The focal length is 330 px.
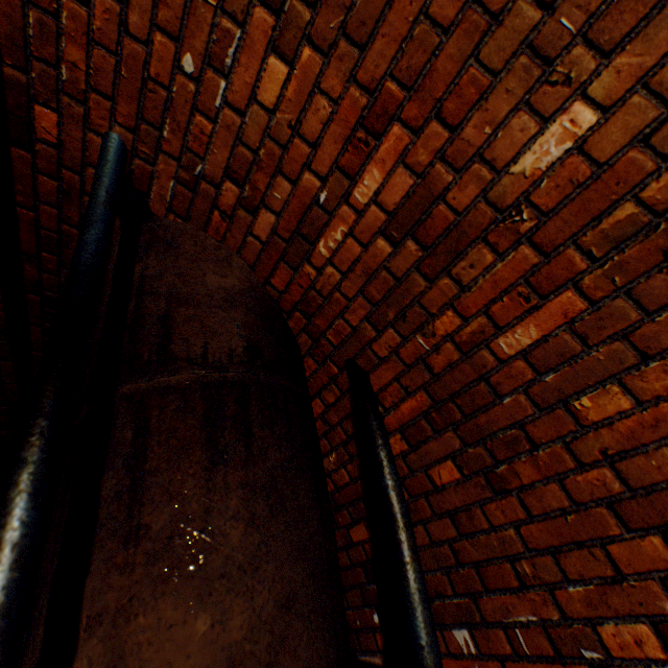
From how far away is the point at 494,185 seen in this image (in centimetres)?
101

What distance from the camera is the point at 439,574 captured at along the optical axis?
139cm

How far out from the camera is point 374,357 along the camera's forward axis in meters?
1.47

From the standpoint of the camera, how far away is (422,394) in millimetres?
1369

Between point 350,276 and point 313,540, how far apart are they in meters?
0.98

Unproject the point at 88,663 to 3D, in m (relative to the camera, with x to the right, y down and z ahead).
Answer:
(-0.58, 0.78, 0.79)

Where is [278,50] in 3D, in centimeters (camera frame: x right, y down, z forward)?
(-18, -92, 109)

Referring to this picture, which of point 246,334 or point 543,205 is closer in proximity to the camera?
point 543,205

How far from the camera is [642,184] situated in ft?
2.71

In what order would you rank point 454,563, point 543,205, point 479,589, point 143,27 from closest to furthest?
point 543,205 → point 143,27 → point 479,589 → point 454,563

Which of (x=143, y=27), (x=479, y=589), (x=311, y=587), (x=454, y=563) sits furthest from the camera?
(x=454, y=563)

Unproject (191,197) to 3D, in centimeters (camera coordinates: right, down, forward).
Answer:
(-63, -61, 148)

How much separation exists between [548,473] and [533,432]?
13 centimetres

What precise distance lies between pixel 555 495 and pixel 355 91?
1.44 metres

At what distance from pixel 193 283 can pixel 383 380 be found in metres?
0.92

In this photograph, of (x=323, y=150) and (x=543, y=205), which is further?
(x=323, y=150)

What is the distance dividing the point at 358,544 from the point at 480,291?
4.77ft

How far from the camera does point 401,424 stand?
147 centimetres

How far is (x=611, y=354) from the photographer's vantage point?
933 millimetres

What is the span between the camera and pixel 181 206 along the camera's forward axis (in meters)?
1.52

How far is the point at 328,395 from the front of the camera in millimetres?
1720

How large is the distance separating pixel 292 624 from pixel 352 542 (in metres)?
0.94

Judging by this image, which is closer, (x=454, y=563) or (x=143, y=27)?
(x=143, y=27)
